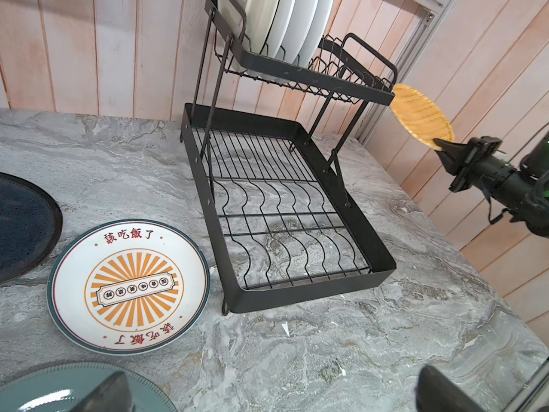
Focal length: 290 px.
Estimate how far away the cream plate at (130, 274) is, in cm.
37.4
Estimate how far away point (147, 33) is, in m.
0.537
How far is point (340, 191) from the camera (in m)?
0.589
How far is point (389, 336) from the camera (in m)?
0.463
